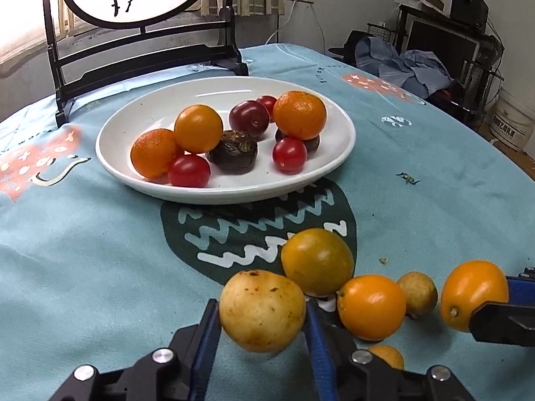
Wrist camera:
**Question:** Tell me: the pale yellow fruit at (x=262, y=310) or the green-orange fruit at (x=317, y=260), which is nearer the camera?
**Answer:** The pale yellow fruit.

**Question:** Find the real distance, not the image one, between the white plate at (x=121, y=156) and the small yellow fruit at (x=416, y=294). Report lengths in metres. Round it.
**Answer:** 0.27 metres.

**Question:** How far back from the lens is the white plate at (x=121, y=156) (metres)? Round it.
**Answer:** 0.23 metres.

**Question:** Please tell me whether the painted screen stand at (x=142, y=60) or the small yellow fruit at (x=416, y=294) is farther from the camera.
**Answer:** The painted screen stand.

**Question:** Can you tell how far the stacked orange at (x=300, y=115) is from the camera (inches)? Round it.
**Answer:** 8 inches.

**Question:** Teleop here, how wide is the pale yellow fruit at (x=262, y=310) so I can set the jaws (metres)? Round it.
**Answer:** 0.04 metres.

